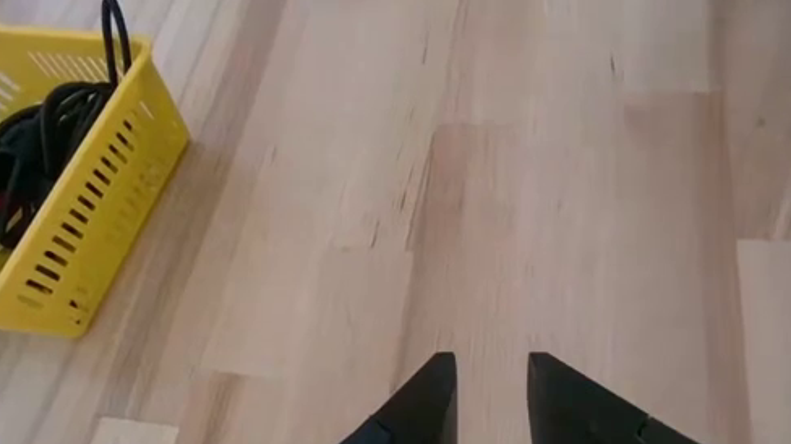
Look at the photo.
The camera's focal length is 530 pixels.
Question: distance gripper fingertips→the yellow basket near (29, 289)?
Answer: 21.5 cm.

